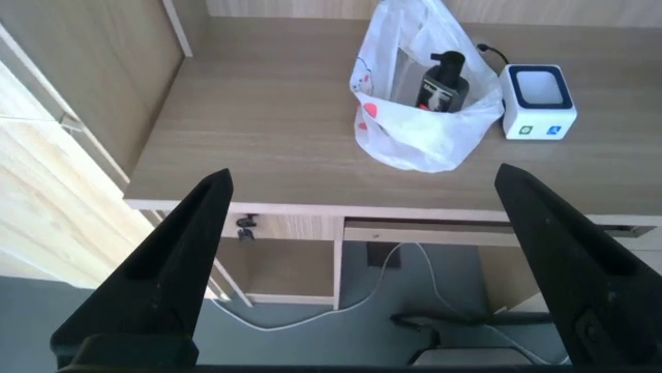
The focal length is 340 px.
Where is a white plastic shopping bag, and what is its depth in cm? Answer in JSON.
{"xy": [414, 114], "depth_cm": 45.0}
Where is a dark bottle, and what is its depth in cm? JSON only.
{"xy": [443, 86], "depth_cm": 47.4}
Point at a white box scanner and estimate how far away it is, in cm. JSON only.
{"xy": [536, 98], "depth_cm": 52.0}
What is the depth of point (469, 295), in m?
1.113
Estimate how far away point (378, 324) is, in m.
1.063
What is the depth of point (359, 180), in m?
0.501
